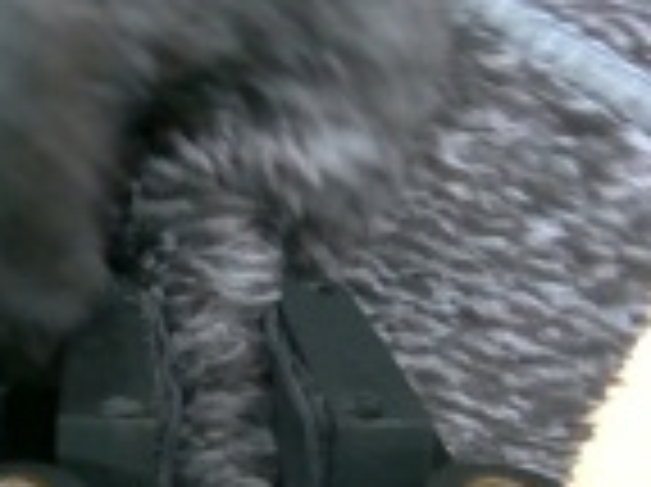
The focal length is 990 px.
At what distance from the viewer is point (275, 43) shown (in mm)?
121

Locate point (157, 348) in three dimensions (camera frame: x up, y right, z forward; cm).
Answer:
(-1.0, -1.6, 9.5)

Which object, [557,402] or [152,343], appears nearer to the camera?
[152,343]

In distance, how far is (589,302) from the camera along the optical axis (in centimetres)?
14.1

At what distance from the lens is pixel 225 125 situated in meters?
0.12

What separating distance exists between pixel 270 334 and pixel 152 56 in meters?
0.04

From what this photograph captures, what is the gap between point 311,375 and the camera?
0.292 feet

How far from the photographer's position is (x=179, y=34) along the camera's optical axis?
0.12 m

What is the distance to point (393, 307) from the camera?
13.0 cm

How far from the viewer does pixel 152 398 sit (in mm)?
83

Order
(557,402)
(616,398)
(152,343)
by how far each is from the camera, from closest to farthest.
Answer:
1. (152,343)
2. (557,402)
3. (616,398)

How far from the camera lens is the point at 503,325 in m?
0.13

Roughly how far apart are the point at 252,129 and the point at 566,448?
0.06 m

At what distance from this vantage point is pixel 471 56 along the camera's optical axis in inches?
5.70

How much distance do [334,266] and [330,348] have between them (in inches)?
1.41

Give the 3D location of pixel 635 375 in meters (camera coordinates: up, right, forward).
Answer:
(-0.020, 0.044, 0.158)

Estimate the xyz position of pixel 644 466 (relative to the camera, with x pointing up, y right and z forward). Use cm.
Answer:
(-3.3, 4.6, 15.8)

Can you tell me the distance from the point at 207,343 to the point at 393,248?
35 millimetres

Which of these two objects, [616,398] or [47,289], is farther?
[616,398]

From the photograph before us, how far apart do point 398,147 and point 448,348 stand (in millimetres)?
27

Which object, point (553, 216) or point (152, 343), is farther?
point (553, 216)

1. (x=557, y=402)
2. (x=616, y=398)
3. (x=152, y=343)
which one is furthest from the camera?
(x=616, y=398)

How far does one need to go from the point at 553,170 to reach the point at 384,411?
70mm
